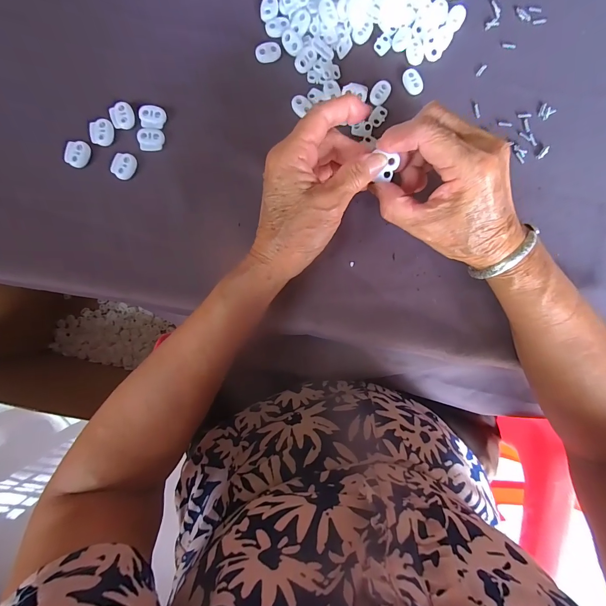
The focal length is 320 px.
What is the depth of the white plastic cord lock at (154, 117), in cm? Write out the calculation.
Opposite edges: (138, 117), (167, 117)
True size: about 2.5 cm
Size in the image = 167 - 138 = 29 px
Depth = focal length * true size / size in the image = 320 * 2.5 / 29 = 27.6 cm
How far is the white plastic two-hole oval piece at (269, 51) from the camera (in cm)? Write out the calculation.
Opposite edges: (254, 53), (281, 52)
True size: about 2.4 cm
Size in the image = sqrt((281 - 254)^2 + (53 - 52)^2) = 27 px
Depth = focal length * true size / size in the image = 320 * 2.4 / 27 = 28.4 cm
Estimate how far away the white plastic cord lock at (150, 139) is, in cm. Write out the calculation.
Opposite edges: (137, 139), (165, 139)
True size: about 2.4 cm
Size in the image = 165 - 137 = 28 px
Depth = focal length * true size / size in the image = 320 * 2.4 / 28 = 27.4 cm
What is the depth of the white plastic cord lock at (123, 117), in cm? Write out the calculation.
Opposite edges: (122, 101), (122, 129)
True size: about 2.5 cm
Size in the image = 129 - 101 = 28 px
Depth = focal length * true size / size in the image = 320 * 2.5 / 28 = 28.6 cm
